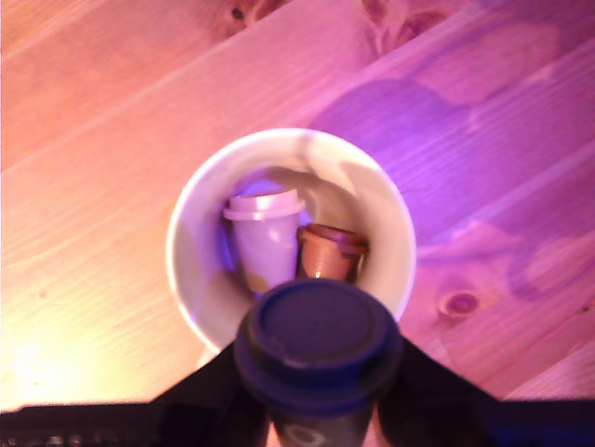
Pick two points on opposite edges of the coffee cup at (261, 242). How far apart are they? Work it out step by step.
Real size ≈ 3.1 cm
Edges: (230, 245), (295, 239)
Size in the image = √((295 - 230)² + (245 - 239)²) = 65 px
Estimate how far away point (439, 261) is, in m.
0.218
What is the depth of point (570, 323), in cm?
22.3
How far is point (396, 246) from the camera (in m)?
0.147
